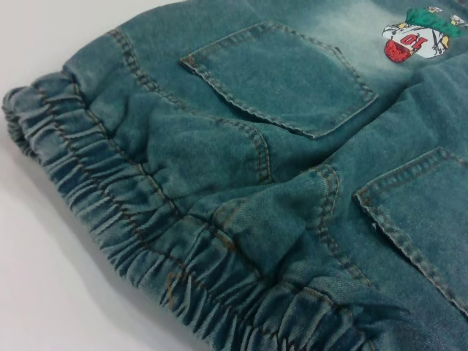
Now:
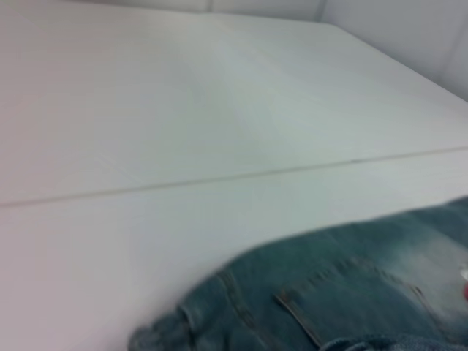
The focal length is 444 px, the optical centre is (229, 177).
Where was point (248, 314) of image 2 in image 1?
[151, 77]
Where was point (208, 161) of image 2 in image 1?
out of view
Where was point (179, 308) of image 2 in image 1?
[66, 68]
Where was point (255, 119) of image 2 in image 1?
out of view
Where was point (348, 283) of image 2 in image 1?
[263, 45]
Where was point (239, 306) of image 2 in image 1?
[139, 70]
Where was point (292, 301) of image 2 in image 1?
[202, 64]
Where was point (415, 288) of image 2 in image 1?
[334, 48]
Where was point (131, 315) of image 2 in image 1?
[8, 84]
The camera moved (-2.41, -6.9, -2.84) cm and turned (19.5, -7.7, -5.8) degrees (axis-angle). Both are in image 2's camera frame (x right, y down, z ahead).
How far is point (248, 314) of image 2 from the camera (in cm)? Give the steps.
In image 1: (151, 77)
Lens distortion: small
Without the rotation = (151, 77) rotated by (-19.5, 7.7, 5.8) degrees = (215, 226)
Disparity in y = 226 - 314 = -88 px
Pixels from centre = 226 - 177 = 49 px
Depth = (focal length * move down - pixels from centre * move ahead) / disparity = (444 * (-6.9) - 49 * (-2.84)) / (-88) = (-3063.6 - (-139.16)) / (-88) = -2924.44 / (-88) = 33.2 cm
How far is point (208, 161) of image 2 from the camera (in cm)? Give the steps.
In image 1: out of view, so can't triangulate
Depth by eye ~ 50.7 cm
